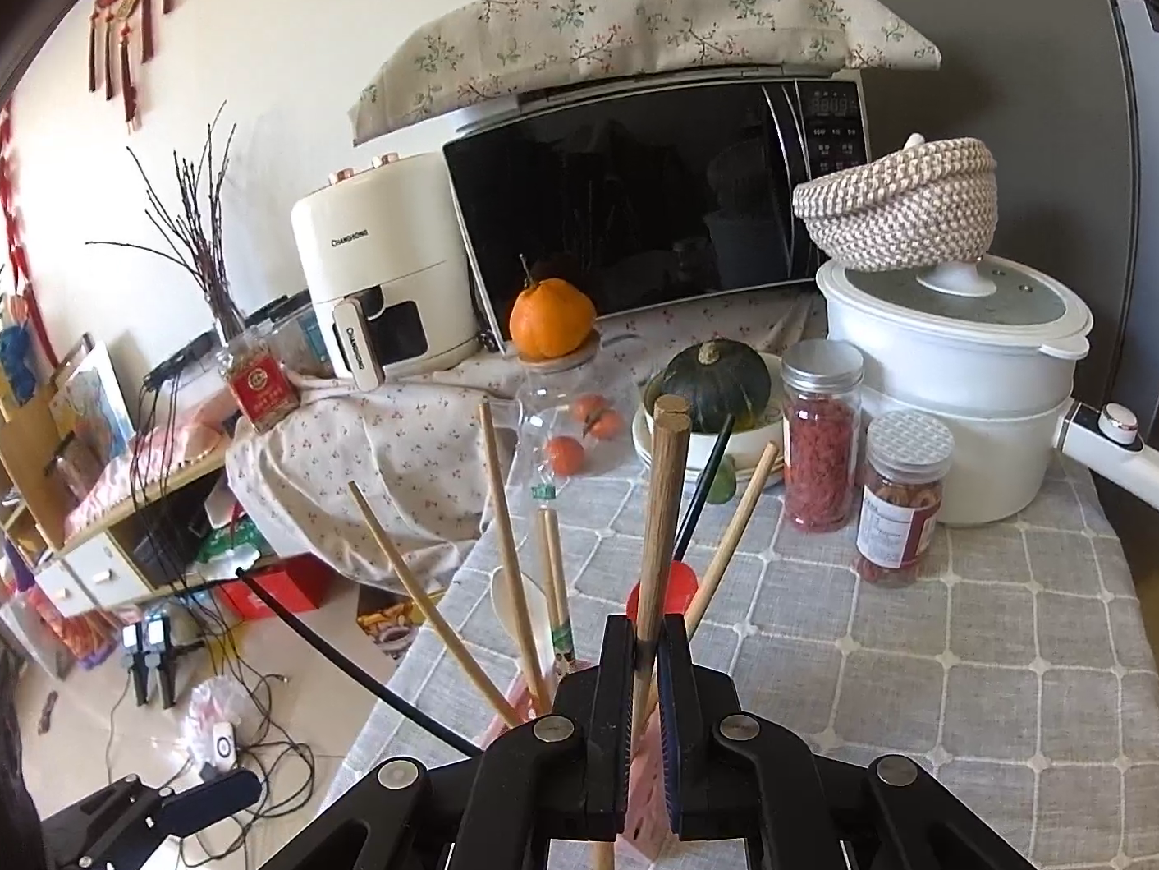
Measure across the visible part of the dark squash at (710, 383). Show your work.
Real span: about 9.6 cm
Edge pixels: (667, 366), (766, 406)
Span in the image = sqrt((766 - 667)^2 + (406 - 366)^2) = 107 px
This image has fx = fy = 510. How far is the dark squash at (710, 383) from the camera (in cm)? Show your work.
Depth = focal length * real span / span in the image = 510 * 9.6 / 107 = 45.8 cm
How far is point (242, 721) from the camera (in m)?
0.68
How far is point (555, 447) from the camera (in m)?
0.51
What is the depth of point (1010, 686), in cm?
25.5
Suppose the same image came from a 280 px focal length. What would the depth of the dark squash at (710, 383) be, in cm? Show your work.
Depth = focal length * real span / span in the image = 280 * 9.6 / 107 = 25.1 cm
